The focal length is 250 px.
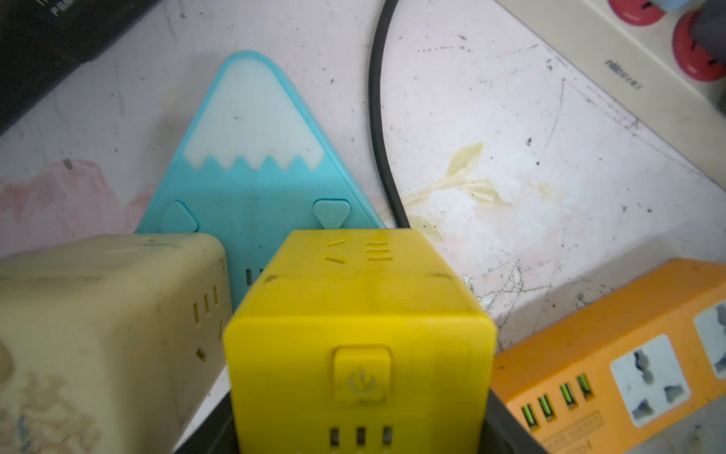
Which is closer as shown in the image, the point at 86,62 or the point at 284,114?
the point at 284,114

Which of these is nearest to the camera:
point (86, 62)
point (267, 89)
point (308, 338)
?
point (308, 338)

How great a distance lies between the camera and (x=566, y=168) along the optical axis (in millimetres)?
161

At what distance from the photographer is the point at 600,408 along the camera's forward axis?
0.127m

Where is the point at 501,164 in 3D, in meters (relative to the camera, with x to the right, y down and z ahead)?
(0.090, -0.033, 0.159)

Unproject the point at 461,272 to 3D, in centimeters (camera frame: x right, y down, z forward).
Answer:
(6.4, 2.9, 15.6)

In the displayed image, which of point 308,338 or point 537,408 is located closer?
point 308,338

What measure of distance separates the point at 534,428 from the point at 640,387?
0.058 m

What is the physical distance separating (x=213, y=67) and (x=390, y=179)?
12.3 centimetres

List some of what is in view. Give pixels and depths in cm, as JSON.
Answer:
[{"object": "blue socket", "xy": [252, 157], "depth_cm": 11.5}, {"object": "yellow plug", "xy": [360, 325], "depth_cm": 5.1}]

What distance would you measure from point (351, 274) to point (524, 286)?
141 millimetres

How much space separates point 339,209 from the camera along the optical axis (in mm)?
116

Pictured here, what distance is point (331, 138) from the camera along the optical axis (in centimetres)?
15.4

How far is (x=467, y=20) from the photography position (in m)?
0.160

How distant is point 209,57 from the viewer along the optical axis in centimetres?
15.2

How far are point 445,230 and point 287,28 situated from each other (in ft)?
0.492

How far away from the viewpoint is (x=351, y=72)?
0.155 m

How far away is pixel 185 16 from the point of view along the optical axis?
15.2 cm
